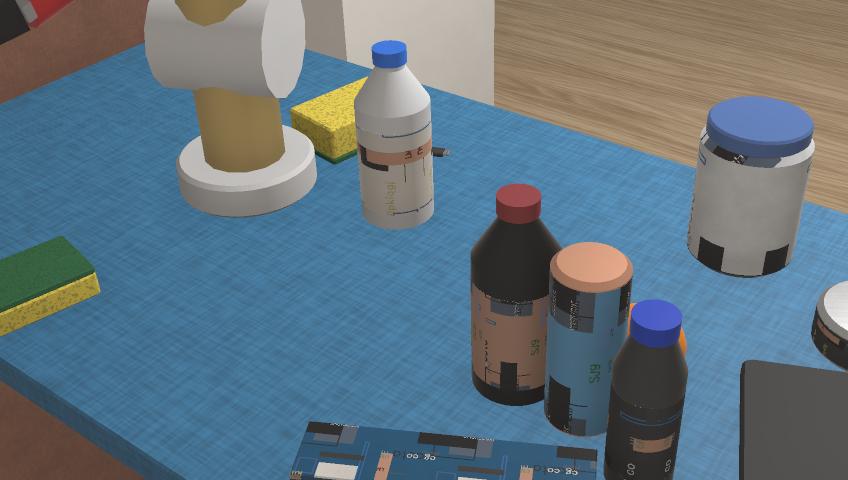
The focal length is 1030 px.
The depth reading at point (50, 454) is 142.5 cm.
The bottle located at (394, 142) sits 89.1 cm from the camera.
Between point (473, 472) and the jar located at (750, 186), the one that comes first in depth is point (473, 472).
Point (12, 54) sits 118.0 cm from the camera.
